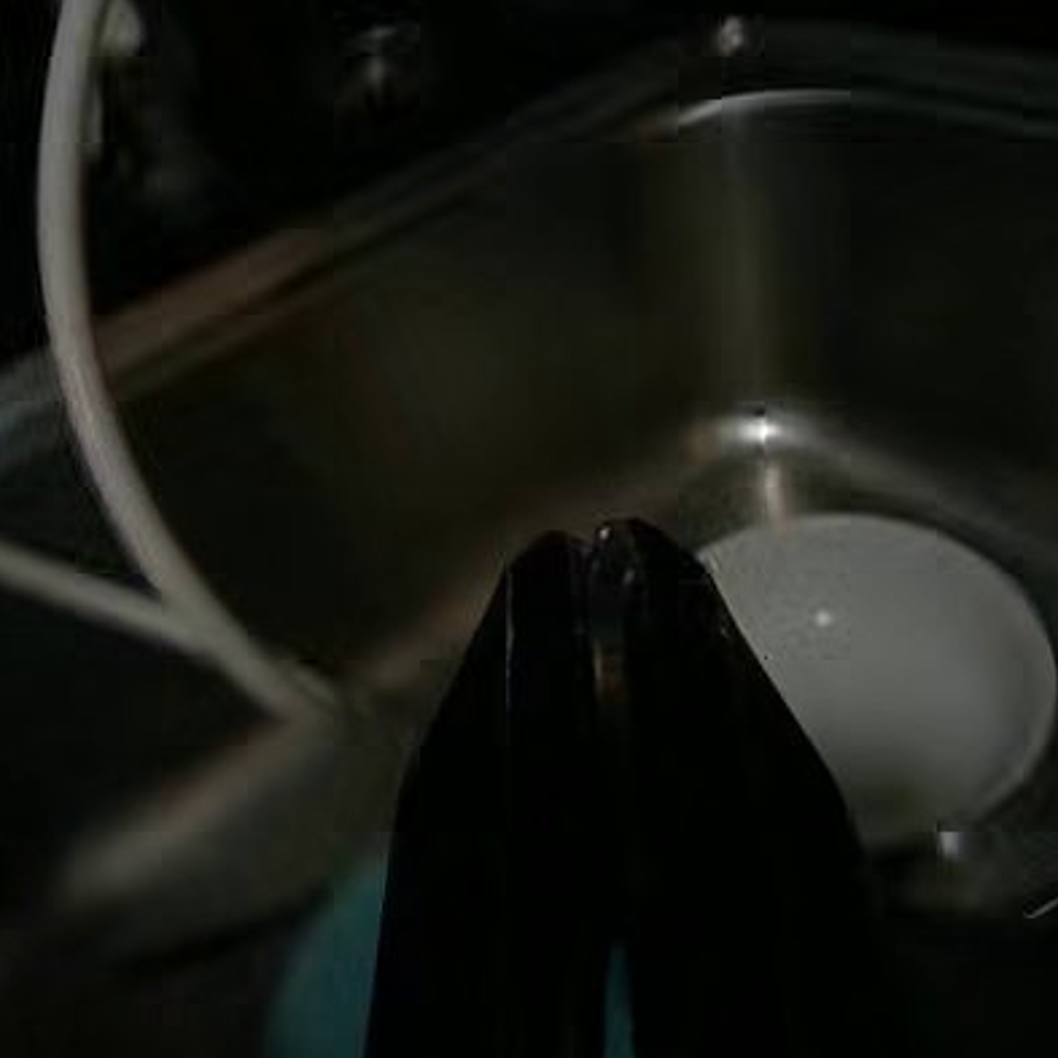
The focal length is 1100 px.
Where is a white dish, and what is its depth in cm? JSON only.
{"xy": [911, 658], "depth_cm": 42.2}
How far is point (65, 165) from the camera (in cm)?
27.7
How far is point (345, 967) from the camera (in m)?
0.367
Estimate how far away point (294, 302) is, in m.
0.420
